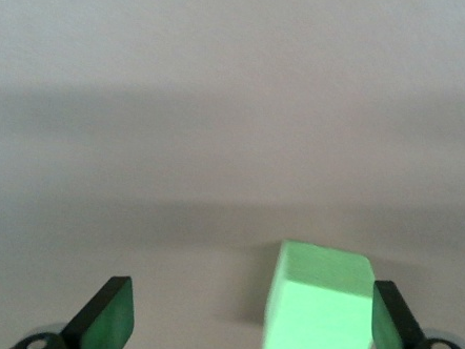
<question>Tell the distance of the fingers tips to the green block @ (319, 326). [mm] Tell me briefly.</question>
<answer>89 mm in a straight line.</answer>
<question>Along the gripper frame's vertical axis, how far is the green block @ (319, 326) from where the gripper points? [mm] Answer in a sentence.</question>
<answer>Move the gripper 48 mm down.</answer>
